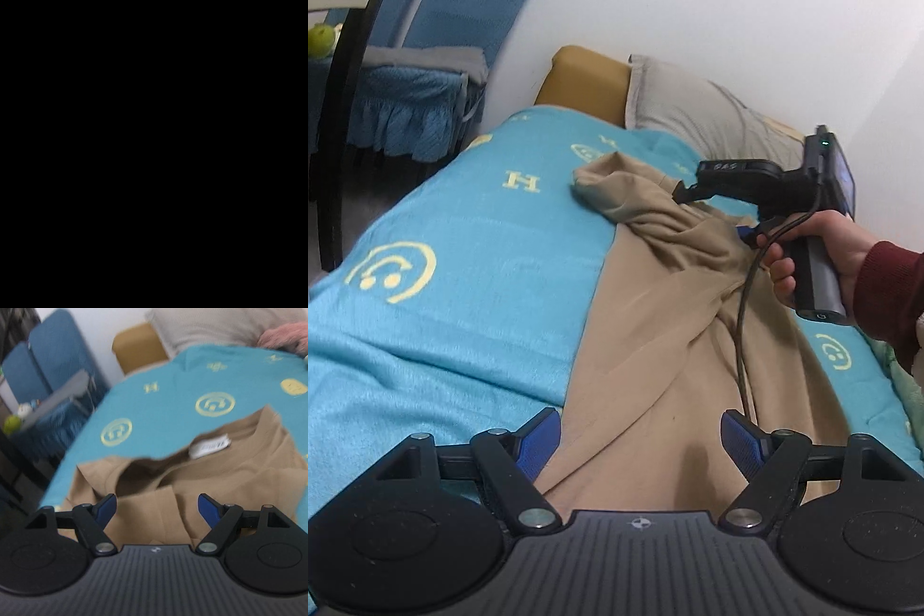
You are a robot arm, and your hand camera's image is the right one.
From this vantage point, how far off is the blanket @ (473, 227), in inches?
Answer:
10.7in
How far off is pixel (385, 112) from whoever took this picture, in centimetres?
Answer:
61.2cm
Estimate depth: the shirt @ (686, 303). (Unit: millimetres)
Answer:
276mm
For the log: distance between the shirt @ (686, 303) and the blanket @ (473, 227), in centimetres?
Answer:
18.6cm
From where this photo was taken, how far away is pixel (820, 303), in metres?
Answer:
0.238m
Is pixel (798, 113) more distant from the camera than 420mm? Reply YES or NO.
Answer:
YES
